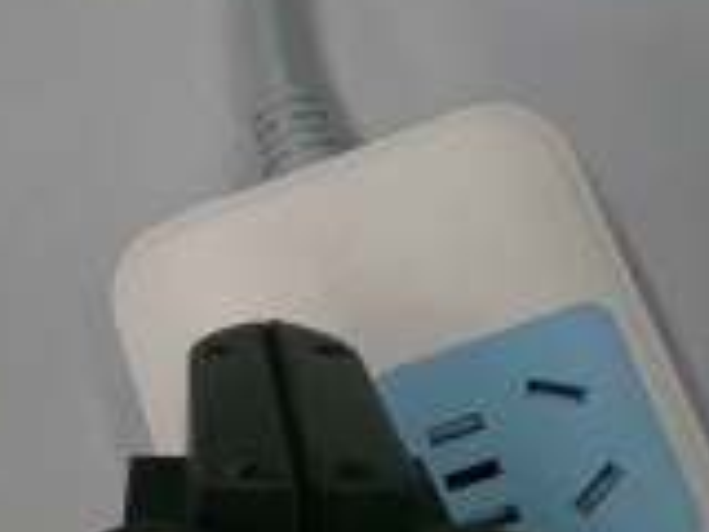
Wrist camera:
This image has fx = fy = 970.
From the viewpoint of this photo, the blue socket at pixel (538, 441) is 13 cm away.
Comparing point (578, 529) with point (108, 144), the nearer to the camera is point (578, 529).
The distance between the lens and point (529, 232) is 14 cm.
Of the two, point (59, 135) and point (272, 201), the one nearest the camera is point (272, 201).
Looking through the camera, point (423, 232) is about 14 cm away.
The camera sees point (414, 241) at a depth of 14 cm.
